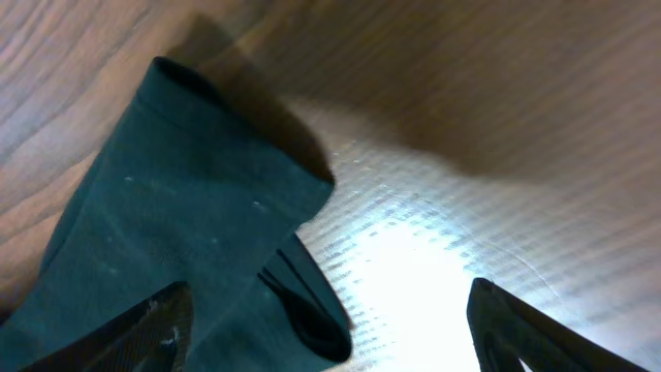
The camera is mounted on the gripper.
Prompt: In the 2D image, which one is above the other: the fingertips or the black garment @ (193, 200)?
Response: the black garment @ (193, 200)

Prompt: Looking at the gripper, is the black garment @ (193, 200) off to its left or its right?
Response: left

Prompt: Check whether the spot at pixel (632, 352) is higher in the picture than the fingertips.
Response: no

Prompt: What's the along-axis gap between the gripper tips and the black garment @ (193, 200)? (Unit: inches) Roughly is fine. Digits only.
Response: 2

